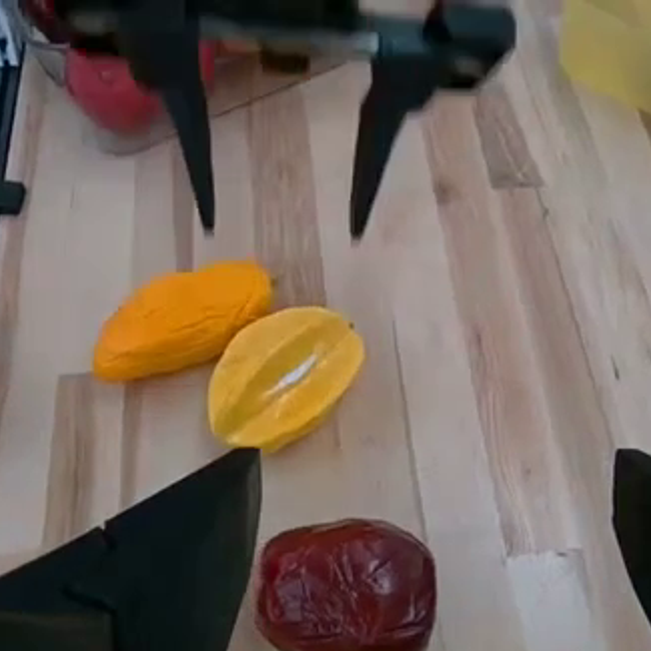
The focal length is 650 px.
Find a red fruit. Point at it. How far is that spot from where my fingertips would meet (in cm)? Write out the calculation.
Where the fingertips would meet: pixel (439, 475), depth ≈ 10.9 cm
Red fruit: pixel (345, 603), depth ≈ 29.6 cm
Forward = object depth - fingertip depth = 29.6 - 10.9 = 18.7 cm
Right of the fingertips ≈ -2.5 cm
Down from the fingertips ≈ 9.1 cm
Distance = sqrt(forward^2 + right^2 + down^2) = sqrt(18.7^2 + (-2.5)^2 + 9.1^2) = 20.9 cm
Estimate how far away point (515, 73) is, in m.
0.54
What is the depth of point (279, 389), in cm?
36.7
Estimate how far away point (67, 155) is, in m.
0.50
